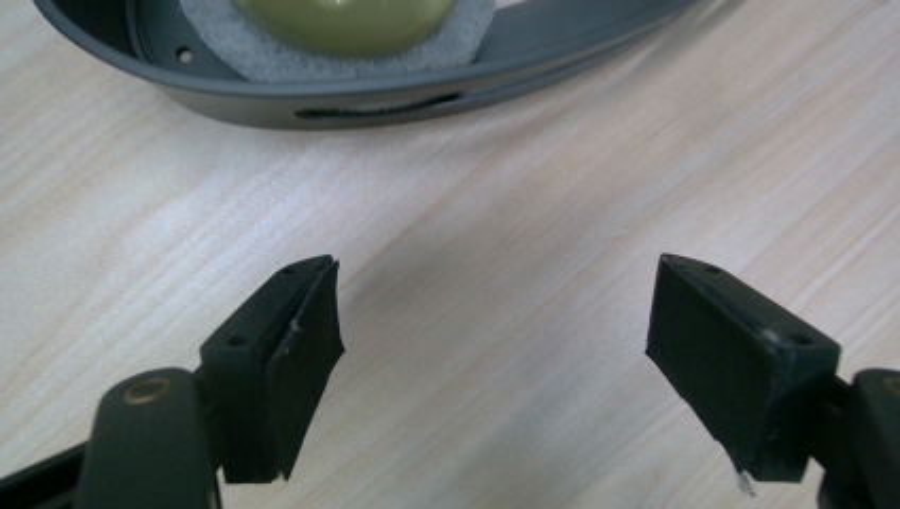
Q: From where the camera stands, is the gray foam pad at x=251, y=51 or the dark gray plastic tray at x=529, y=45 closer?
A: The gray foam pad at x=251, y=51 and the dark gray plastic tray at x=529, y=45 differ in depth, and the closer of them is the gray foam pad.
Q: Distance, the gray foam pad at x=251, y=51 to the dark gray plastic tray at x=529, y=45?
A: As the crow flies, the gray foam pad at x=251, y=51 to the dark gray plastic tray at x=529, y=45 is 8.0cm.
